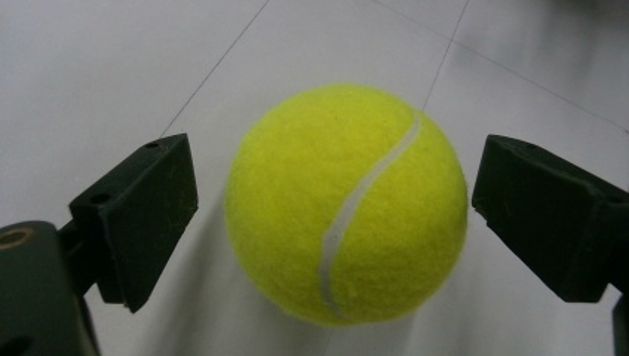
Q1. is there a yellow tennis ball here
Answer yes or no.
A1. yes

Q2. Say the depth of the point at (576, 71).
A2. 181 mm

